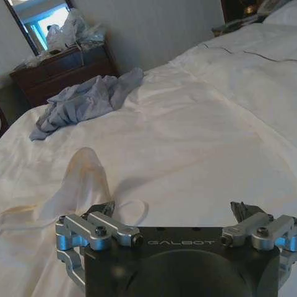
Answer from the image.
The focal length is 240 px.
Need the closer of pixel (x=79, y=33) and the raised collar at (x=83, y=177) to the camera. the raised collar at (x=83, y=177)
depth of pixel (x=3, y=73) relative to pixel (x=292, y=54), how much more 2.645 meters
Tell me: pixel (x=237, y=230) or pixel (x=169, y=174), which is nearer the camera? pixel (x=237, y=230)
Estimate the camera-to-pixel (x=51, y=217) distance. 0.475 meters
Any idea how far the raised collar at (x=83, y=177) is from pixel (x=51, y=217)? 0.095 meters
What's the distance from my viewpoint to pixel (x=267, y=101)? 0.498 meters
